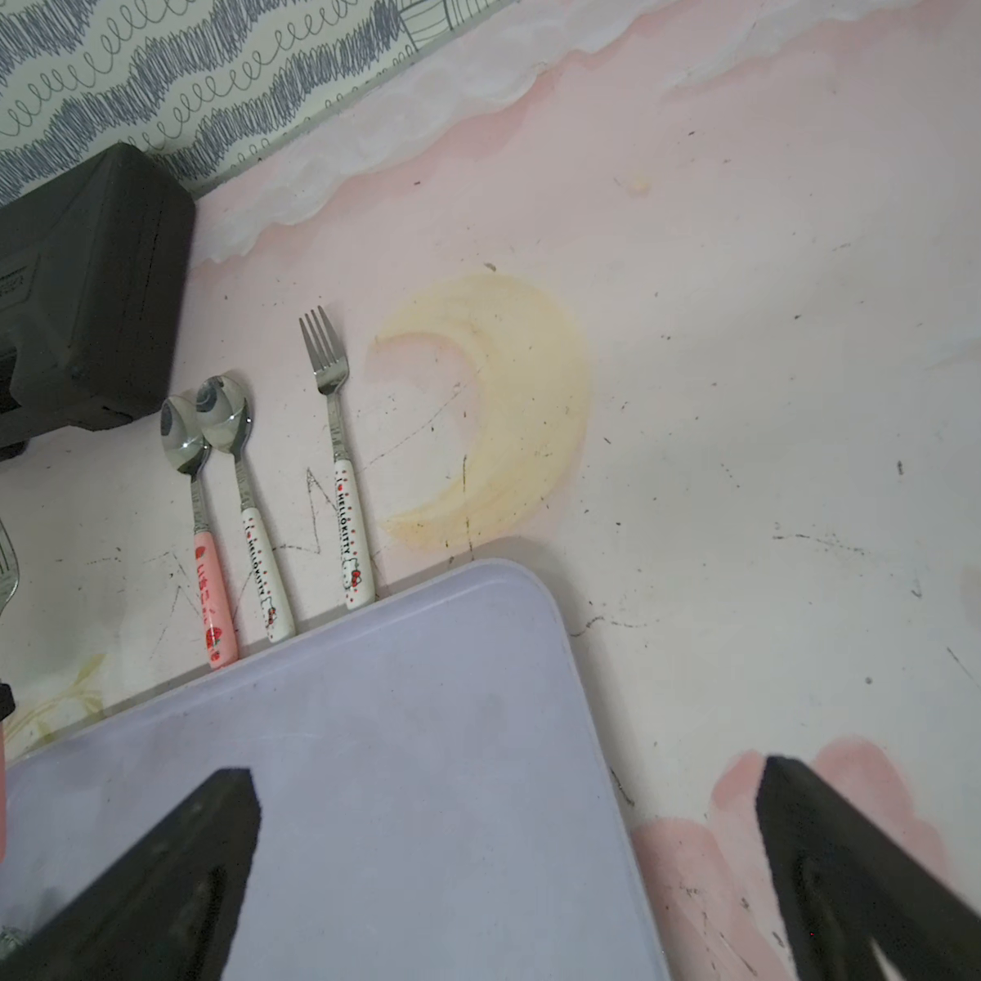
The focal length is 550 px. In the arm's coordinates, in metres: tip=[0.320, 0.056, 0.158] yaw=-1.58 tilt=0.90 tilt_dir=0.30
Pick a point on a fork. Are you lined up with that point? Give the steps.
Fork: pixel (325, 352)
Going straight down, the gripper lands at: (634, 749)
Gap right in the image ~ -0.177 m
Gap up in the image ~ 0.213 m
Image right, in the arm's axes = (cos(yaw), sin(yaw)) = (cos(-1.58), sin(-1.58)) = (-0.009, -1.000)
Image up, in the arm's axes = (-sin(yaw), cos(yaw)) = (1.000, -0.009)
Move = gap right * image right + gap up * image up = -0.177 * (-0.009, -1.000) + 0.213 * (1.000, -0.009) = (0.215, 0.175) m
Goal = tip + move = (0.320, 0.056) + (0.215, 0.175) = (0.535, 0.231) m
Length of the move = sqrt(0.215**2 + 0.175**2) = 0.277 m
Lined up (within 0.02 m)? 0.277 >= 0.02, so no
